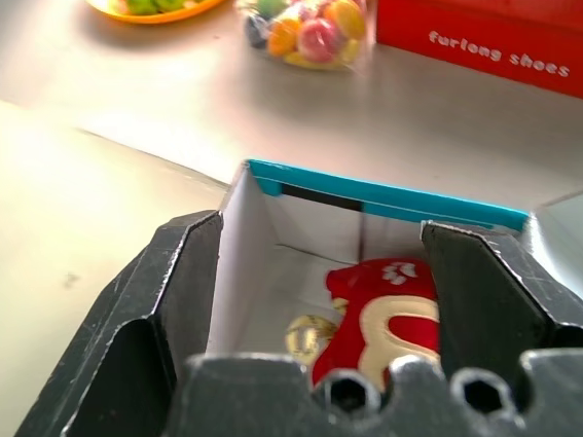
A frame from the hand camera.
### Distance of the point at (270, 277) relative to the point at (218, 1)?
Options: 94.7 in | 24.9 in | 12.8 in | 48.6 in
12.8 in

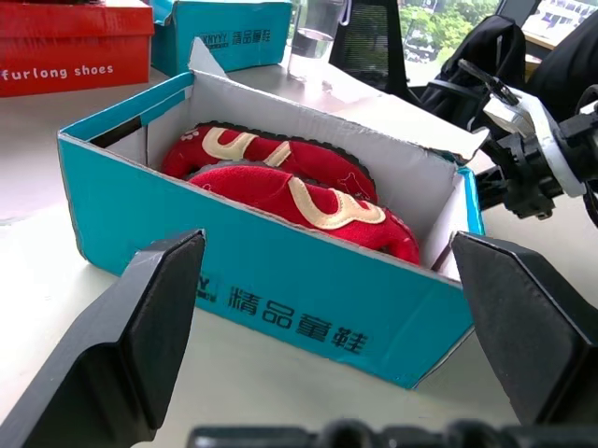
### Distance of the point at (163, 158) relative to the point at (88, 86)?
Options: 4.4 in | 7.1 in
7.1 in

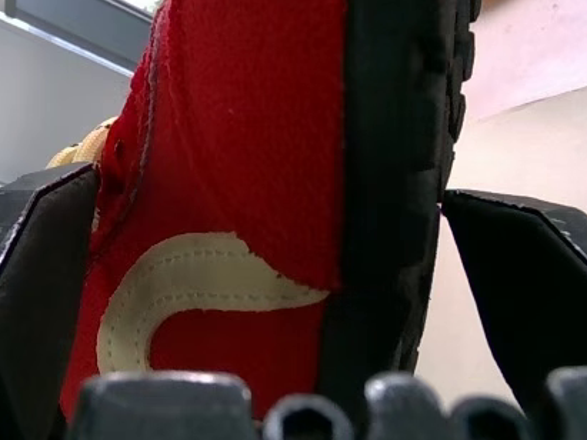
### Distance of the point at (370, 225) relative to the point at (432, 172)?
0.4 in

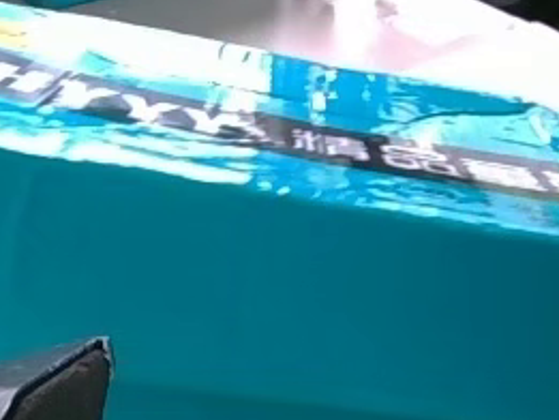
### Distance of the point at (420, 43) relative to the point at (521, 208)?
Options: 8.0 in | 4.5 in | 25.5 in | 14.3 in
14.3 in

